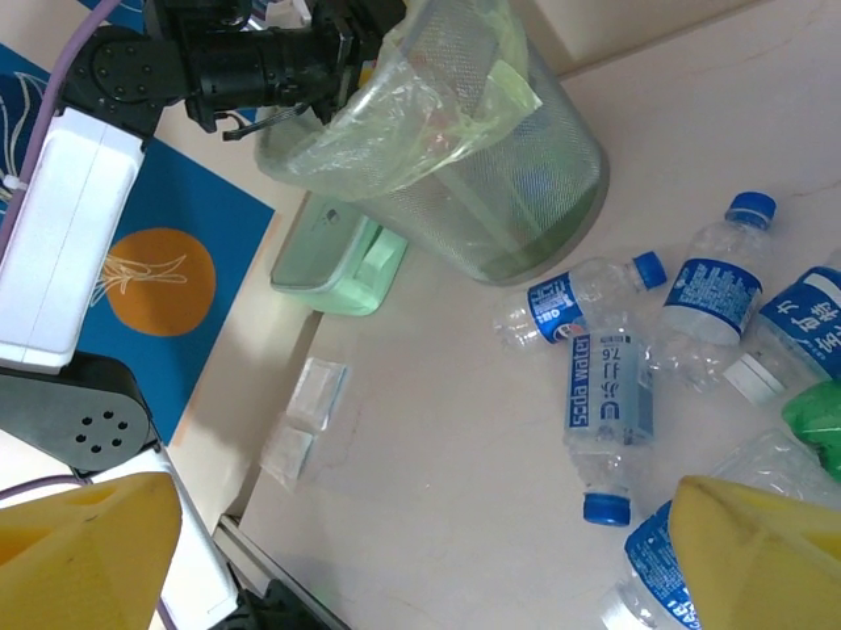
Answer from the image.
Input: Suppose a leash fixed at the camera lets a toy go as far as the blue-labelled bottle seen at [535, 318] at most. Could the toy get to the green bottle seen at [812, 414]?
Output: Yes
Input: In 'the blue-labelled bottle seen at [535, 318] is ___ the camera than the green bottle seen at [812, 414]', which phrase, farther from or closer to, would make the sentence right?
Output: Farther from
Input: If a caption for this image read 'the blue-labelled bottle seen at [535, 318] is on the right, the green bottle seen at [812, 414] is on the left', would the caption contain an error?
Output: Yes
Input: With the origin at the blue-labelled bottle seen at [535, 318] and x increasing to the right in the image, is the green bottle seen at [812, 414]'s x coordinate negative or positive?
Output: Positive
